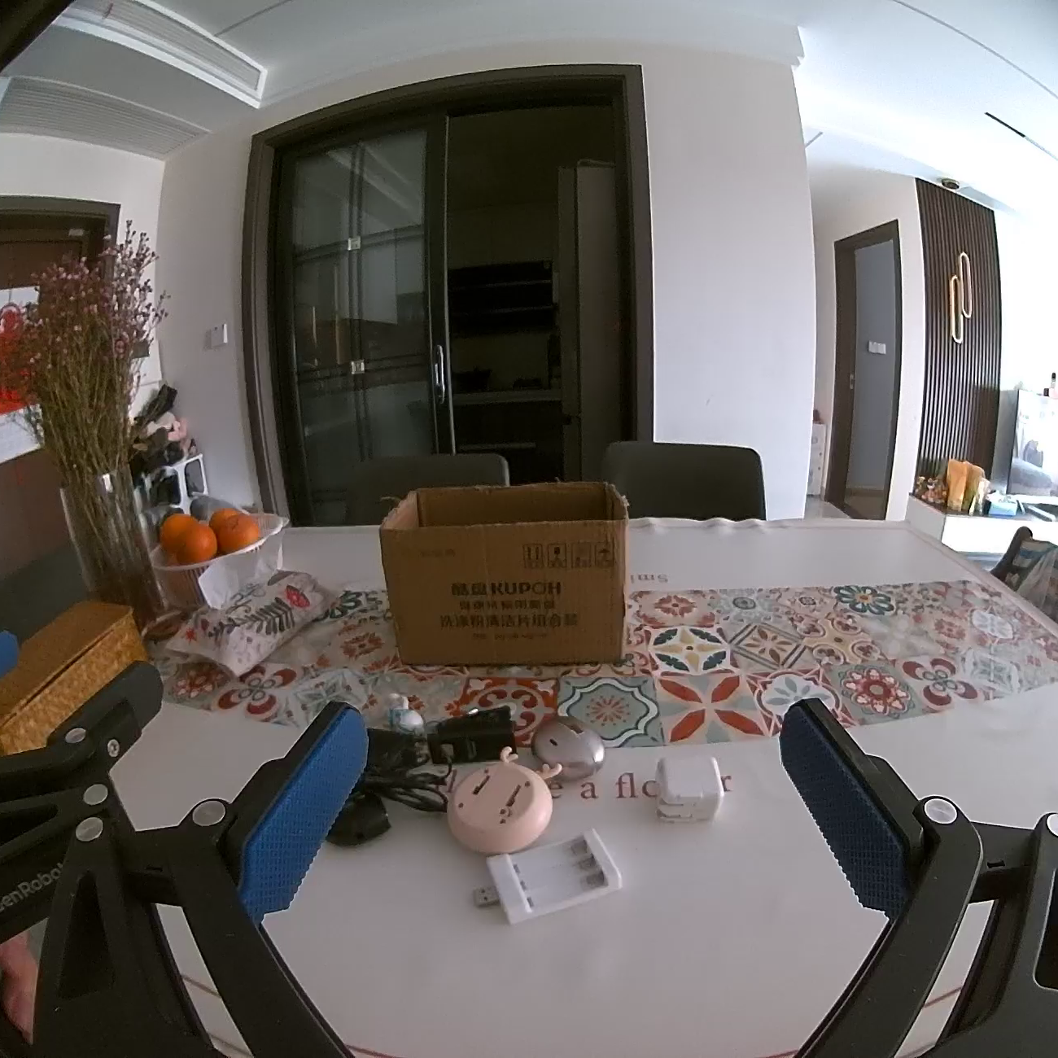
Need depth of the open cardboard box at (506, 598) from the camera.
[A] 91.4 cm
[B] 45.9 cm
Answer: B
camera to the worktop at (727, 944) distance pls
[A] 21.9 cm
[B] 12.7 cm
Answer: A
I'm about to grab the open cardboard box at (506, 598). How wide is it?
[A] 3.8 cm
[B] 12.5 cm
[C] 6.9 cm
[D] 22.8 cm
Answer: D
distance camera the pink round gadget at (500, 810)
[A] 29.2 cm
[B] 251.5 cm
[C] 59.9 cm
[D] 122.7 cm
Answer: A
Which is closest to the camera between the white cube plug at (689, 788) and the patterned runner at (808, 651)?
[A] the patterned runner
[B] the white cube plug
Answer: B
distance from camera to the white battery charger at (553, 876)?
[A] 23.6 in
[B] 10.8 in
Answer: B
